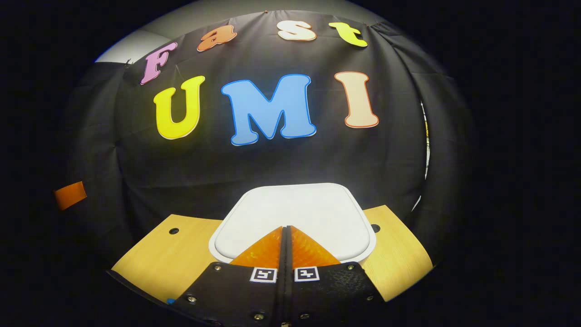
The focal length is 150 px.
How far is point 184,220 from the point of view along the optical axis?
0.545m

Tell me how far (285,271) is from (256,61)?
0.671m

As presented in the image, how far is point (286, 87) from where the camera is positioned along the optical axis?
47.0 cm

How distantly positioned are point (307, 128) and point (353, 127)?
0.198 m

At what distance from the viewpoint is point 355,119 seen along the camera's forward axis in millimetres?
529

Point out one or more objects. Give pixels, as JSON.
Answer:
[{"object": "shut bin lid", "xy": [295, 213]}]

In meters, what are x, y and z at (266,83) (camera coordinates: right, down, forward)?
(-0.086, -0.361, 0.459)

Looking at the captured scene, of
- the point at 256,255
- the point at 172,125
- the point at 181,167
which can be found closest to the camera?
the point at 256,255

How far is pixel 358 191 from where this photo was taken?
0.627 meters

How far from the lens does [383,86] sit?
1.548ft

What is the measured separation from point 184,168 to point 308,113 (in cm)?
60.6

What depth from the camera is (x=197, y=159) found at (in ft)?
1.749

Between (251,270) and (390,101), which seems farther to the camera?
(390,101)

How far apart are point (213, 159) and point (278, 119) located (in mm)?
323

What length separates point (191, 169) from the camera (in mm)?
546

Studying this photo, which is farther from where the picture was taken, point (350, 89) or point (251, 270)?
point (350, 89)

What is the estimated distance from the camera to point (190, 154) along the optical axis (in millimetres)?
521

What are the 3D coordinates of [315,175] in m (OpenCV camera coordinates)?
(0.110, 0.037, 0.596)
